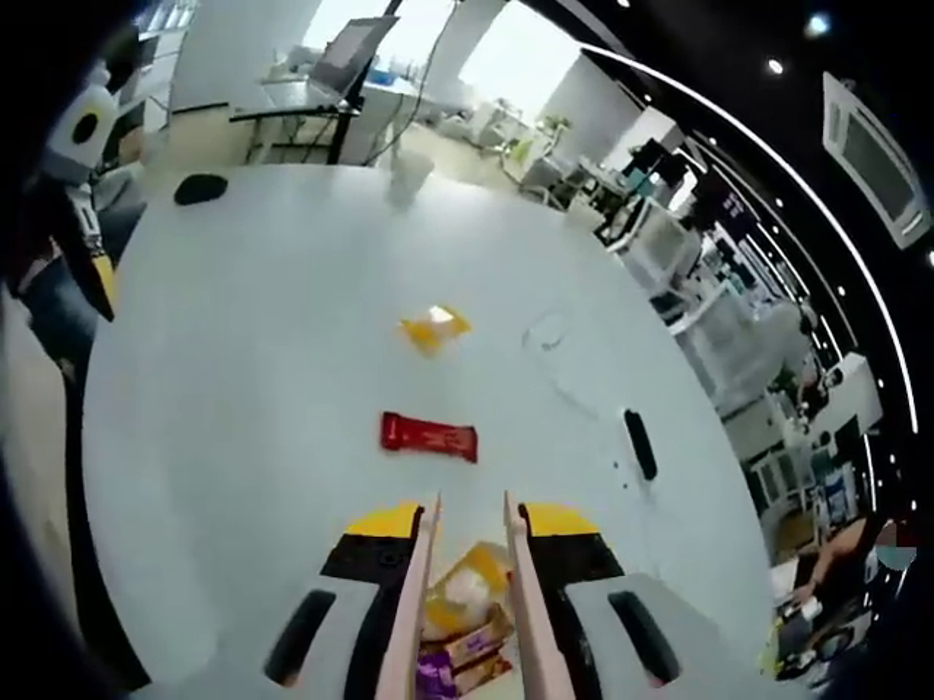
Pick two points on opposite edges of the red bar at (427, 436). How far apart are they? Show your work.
Real size ≈ 9.6 cm
Edges: (379, 430), (478, 444)
Size in pixels = √((478 - 379)² + (444 - 430)²) = 100 px
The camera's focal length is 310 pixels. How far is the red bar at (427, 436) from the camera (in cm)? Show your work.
Distance = focal length · real size / size in pixels = 310 · 9.6 / 100 = 29.8 cm
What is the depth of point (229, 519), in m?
0.164
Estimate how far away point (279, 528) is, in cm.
18.3
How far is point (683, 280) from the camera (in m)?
1.564
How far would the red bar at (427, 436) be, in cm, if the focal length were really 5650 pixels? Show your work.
Distance = focal length · real size / size in pixels = 5650 · 9.6 / 100 = 542.4 cm
